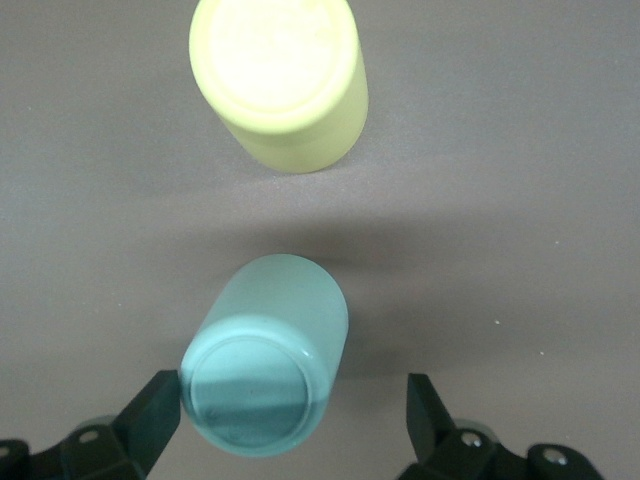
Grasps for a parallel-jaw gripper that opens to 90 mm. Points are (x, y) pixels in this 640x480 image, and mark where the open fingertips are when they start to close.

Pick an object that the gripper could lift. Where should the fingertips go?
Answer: [[185, 311], [352, 384]]

